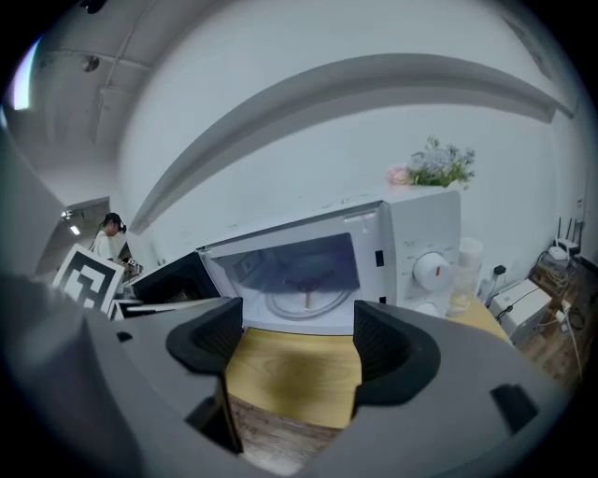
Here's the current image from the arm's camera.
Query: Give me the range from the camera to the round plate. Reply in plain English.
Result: It's about 12.6 inches away.
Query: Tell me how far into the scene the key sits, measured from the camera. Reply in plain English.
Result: The camera can't see the key from here.
